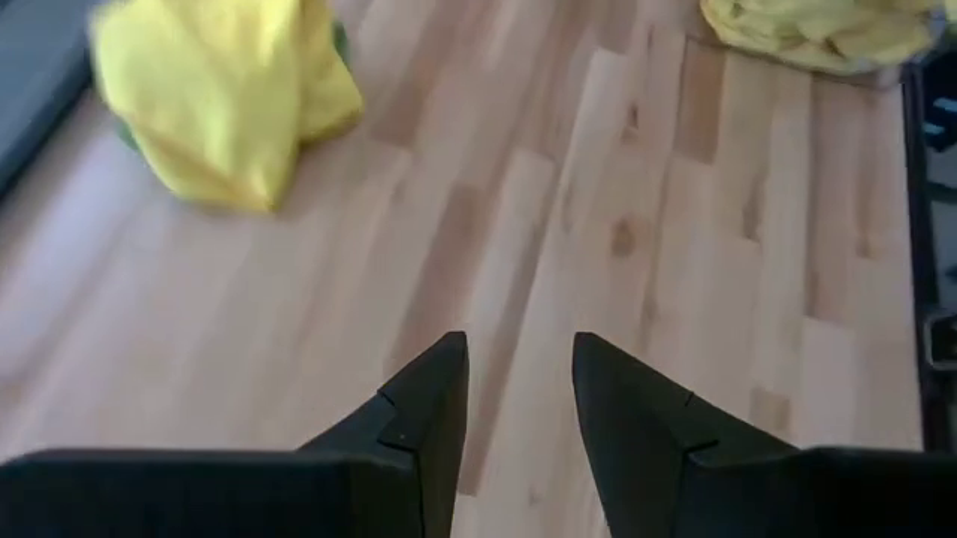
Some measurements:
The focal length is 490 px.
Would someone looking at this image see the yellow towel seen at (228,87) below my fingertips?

no

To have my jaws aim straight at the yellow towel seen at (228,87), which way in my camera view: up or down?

up

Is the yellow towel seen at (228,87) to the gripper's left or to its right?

left

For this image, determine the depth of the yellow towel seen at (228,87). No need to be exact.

0.35 meters

